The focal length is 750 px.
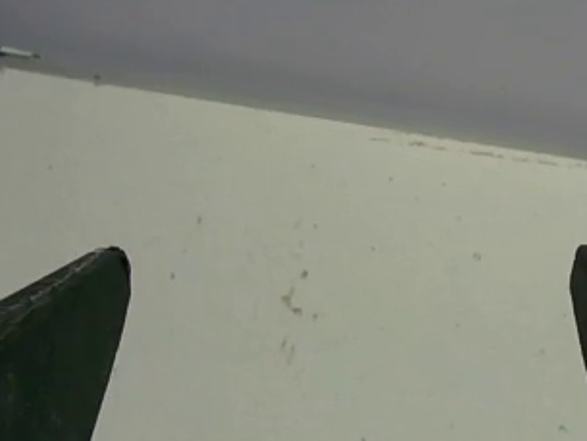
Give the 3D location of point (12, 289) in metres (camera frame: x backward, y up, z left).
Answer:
(-0.597, -0.049, 0.205)

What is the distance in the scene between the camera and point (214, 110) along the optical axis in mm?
760

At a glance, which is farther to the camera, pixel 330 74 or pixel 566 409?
pixel 330 74

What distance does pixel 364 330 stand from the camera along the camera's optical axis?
0.611m

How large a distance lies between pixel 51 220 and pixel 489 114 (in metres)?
0.455

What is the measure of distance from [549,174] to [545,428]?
29.6 cm

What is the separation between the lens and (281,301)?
61.9 centimetres

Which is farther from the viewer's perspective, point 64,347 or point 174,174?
point 174,174

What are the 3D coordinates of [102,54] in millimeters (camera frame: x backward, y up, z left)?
(-785, 170, 192)

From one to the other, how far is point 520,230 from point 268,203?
0.796 ft

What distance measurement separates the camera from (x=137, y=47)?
77.5 cm

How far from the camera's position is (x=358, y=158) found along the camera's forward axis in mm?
744

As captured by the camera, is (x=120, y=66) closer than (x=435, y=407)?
No

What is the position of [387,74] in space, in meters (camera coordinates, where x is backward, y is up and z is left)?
(-0.774, 0.154, -0.099)

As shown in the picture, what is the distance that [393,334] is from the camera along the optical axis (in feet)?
2.010

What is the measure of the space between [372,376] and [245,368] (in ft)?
0.313

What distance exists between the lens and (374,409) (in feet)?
1.858

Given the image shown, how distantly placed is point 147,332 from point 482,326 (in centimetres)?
26.7

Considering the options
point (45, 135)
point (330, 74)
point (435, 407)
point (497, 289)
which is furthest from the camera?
point (330, 74)

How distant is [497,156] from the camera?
0.777 m

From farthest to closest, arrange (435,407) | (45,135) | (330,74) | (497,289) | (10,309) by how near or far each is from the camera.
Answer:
(330,74) → (45,135) → (497,289) → (435,407) → (10,309)

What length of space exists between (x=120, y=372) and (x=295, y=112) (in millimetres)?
343

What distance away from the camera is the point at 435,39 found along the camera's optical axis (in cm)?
73.7
